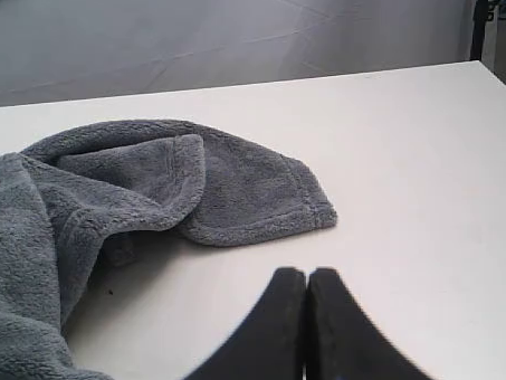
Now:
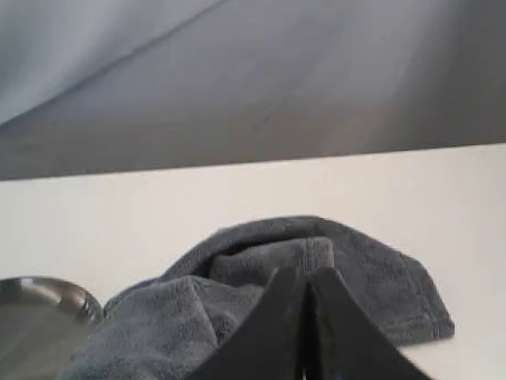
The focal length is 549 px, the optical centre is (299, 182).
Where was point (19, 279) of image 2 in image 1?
out of view
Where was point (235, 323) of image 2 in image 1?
[75, 199]
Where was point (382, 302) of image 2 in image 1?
[260, 200]
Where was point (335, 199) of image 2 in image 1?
[214, 120]
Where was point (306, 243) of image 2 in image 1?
[173, 140]
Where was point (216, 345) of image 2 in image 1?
[45, 219]
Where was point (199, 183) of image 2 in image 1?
[58, 113]
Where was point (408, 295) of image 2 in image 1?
[288, 190]
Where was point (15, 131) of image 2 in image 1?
out of view
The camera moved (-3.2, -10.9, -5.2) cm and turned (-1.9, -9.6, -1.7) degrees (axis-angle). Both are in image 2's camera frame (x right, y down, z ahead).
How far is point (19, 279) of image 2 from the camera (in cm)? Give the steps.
Match in image 1: out of view, so can't triangulate
Estimated depth ≈ 58.6 cm
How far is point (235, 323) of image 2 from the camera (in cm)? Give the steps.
Match in image 1: (75, 199)
Lens distortion: small
Corrected for the turn = (75, 199) rotated by (1.9, 9.6, 1.7) degrees = (176, 175)
Shift in y = 175 − 323 = -148 px
Pixels from centre = 175 − 182 = -7 px
Depth = (focal length × move down − pixels from centre × move ahead) ÷ shift = (549 × (-10.9) − (-7) × (-5.2)) ÷ (-148) = (-5984.1 − 36.4) ÷ (-148) = -6020.5 ÷ (-148) = 40.7 cm
